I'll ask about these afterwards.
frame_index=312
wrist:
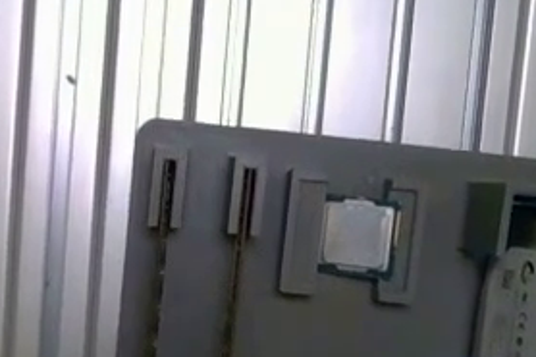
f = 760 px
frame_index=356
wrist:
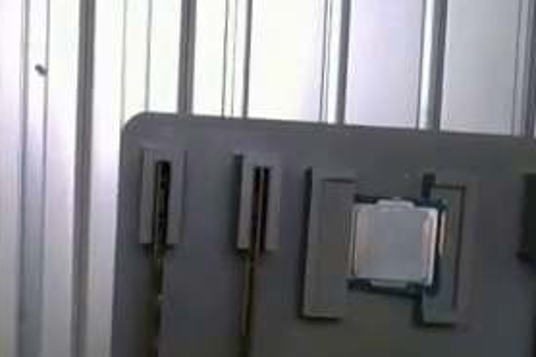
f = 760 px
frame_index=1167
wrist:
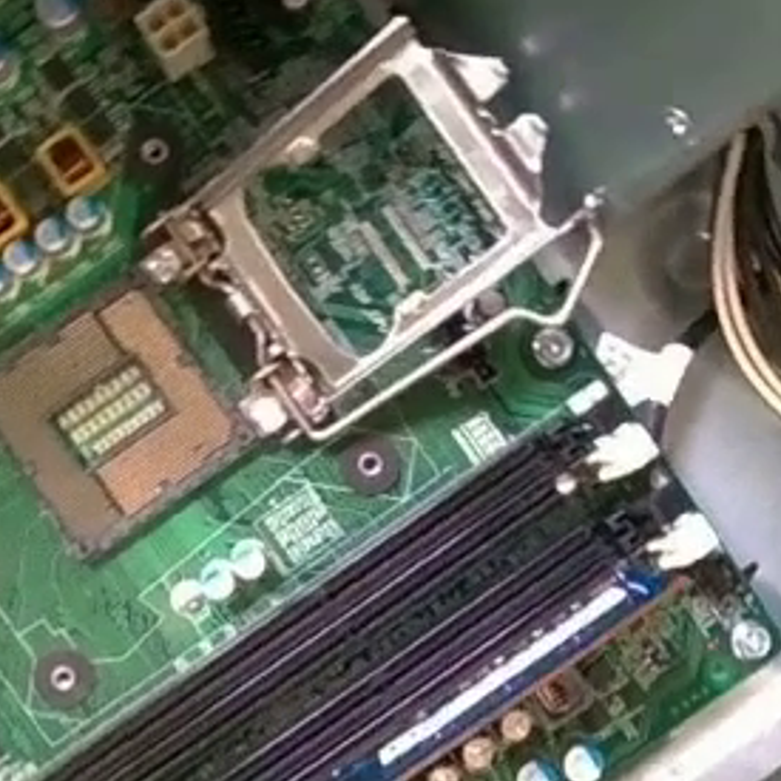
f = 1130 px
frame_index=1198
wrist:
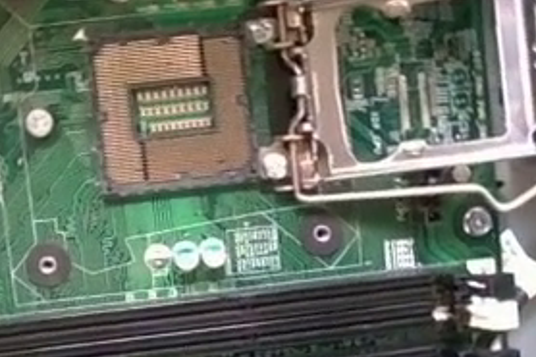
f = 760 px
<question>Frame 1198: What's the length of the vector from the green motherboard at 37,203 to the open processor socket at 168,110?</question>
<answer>The distance is about 1.7 inches.</answer>
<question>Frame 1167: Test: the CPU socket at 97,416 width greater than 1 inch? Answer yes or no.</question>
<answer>Yes.</answer>
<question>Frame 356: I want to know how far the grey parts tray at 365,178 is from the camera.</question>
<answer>It's 11.7 inches away.</answer>
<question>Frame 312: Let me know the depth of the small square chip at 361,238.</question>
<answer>The depth is 14.0 inches.</answer>
